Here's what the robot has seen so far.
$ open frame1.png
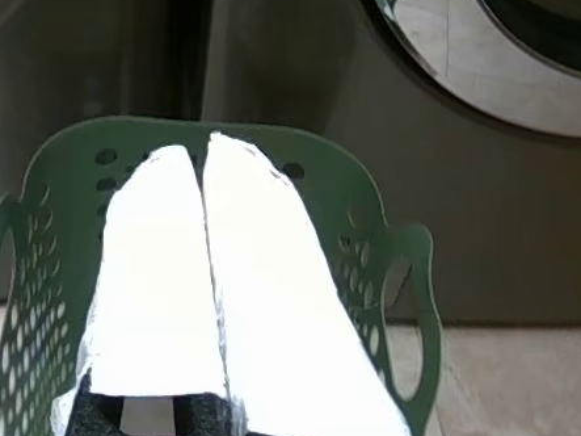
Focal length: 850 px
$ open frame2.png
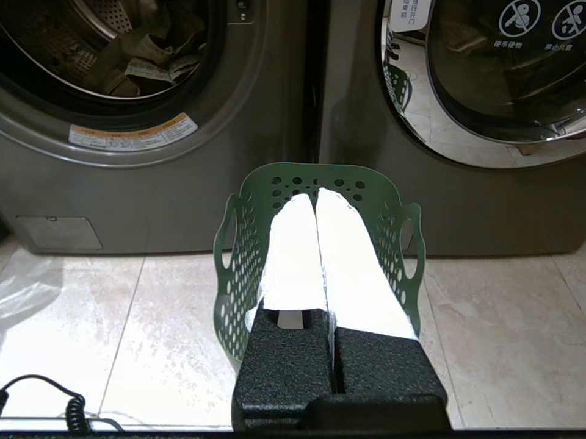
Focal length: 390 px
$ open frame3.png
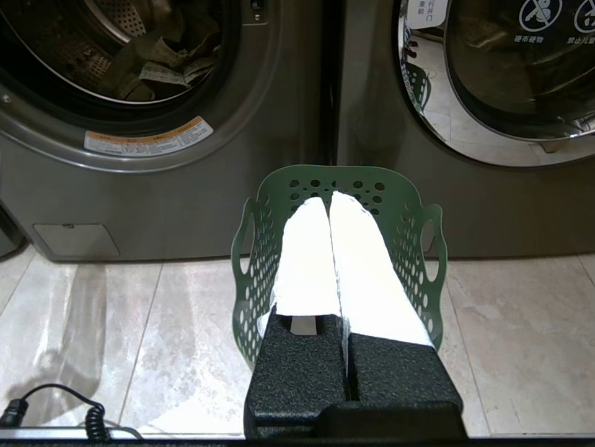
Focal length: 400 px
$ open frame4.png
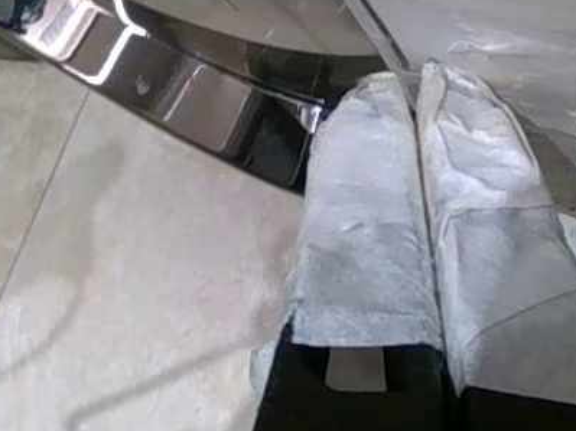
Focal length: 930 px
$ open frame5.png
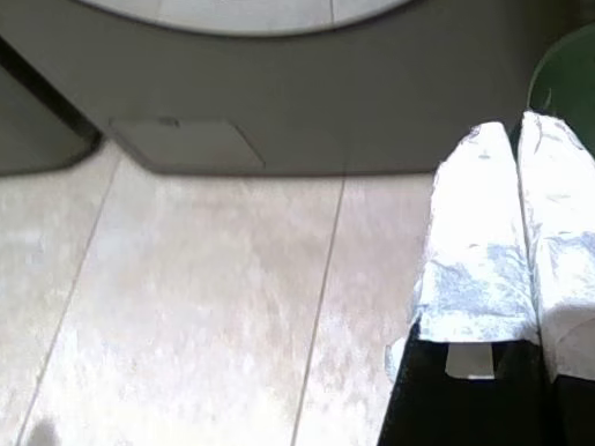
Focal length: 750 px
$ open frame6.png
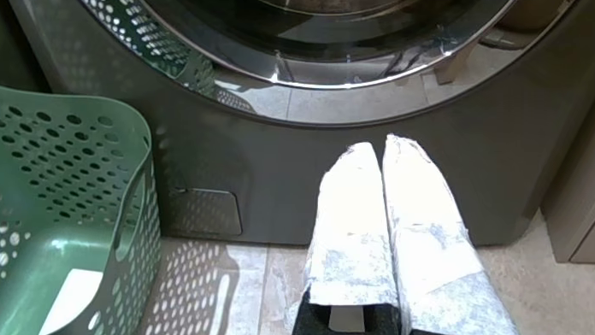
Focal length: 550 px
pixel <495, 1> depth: 53.0 centimetres
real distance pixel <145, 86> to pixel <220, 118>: 9.1 centimetres
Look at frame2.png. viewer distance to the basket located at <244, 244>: 72.2 centimetres
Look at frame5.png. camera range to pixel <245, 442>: 85.6 centimetres
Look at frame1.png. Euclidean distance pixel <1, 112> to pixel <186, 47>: 16.7 centimetres
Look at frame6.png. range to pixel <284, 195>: 79.5 centimetres
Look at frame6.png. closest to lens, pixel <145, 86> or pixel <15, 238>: Pixel <145, 86>
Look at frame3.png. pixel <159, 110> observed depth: 73.1 centimetres
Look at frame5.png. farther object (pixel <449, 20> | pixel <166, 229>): Pixel <166, 229>
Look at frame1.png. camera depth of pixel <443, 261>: 89.7 centimetres
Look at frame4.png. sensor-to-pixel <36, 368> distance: 85.0 centimetres
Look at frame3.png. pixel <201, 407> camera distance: 73.7 centimetres
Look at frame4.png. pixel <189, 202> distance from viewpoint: 83.2 centimetres
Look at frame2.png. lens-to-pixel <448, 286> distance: 92.2 centimetres
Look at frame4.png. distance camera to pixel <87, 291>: 85.2 centimetres
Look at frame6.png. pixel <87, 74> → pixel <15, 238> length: 34.7 centimetres
